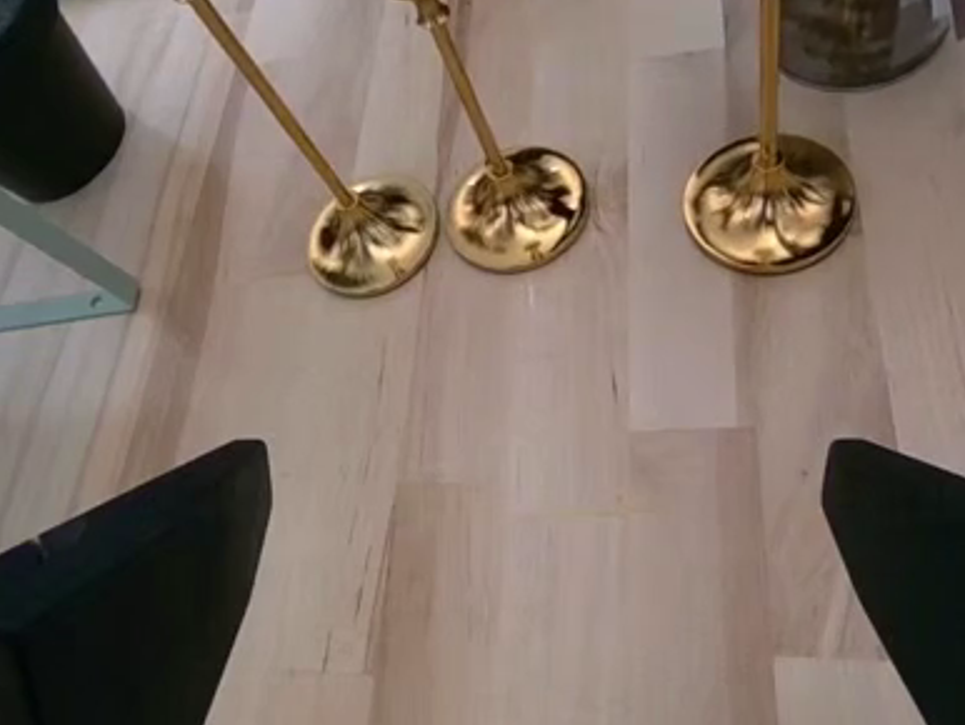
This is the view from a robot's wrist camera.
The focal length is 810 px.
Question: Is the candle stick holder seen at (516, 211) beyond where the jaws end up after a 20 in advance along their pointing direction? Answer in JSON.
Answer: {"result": false}

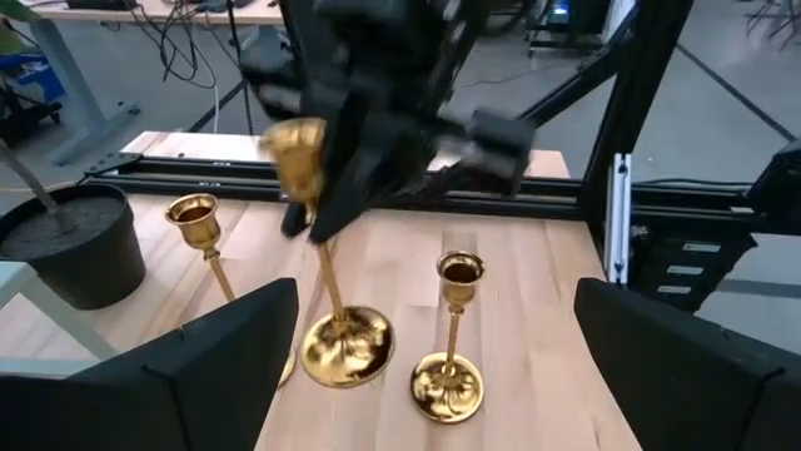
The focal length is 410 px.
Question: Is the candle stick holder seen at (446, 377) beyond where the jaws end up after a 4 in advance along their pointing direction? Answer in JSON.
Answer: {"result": true}

